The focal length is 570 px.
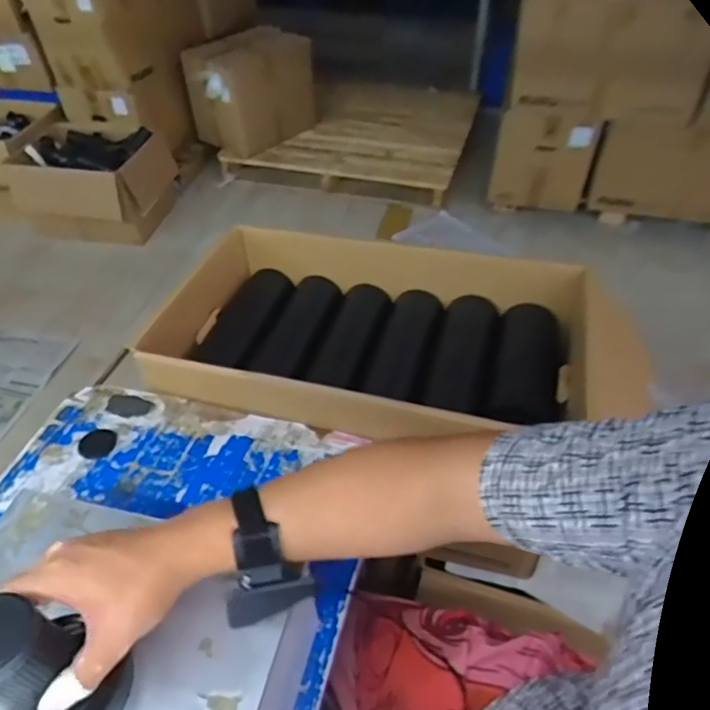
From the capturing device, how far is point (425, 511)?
43.4 centimetres

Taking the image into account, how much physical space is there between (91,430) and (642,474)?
72.9 centimetres

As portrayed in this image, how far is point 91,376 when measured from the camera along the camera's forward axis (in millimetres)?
1953

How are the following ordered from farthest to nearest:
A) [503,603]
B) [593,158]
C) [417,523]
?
1. [593,158]
2. [503,603]
3. [417,523]

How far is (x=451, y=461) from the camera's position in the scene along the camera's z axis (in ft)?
1.470

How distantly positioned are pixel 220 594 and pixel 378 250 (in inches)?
27.28

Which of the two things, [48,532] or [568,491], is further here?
[48,532]

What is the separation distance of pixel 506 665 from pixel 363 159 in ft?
8.247

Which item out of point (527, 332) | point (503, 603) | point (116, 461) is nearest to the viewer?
point (116, 461)

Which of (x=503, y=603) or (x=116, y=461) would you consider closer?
(x=116, y=461)

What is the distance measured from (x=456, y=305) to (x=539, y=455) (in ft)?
2.246

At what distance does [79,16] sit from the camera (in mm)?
2315

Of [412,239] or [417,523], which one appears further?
[412,239]

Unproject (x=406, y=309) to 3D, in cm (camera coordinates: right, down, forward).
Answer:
(10.1, -8.9, 111.0)

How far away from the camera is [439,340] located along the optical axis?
113.0 cm

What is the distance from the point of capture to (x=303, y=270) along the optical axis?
1111mm

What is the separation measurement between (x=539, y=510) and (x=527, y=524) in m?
0.017

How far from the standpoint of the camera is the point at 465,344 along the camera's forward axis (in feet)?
3.664

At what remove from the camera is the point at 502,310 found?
3.462ft

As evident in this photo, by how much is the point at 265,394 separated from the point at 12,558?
1.190ft

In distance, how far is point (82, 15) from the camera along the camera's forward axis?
91.20 inches

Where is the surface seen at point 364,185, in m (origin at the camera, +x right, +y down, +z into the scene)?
(0.046, -0.818, 2.741)

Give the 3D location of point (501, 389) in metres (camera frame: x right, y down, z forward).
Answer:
(0.296, 0.070, 1.144)
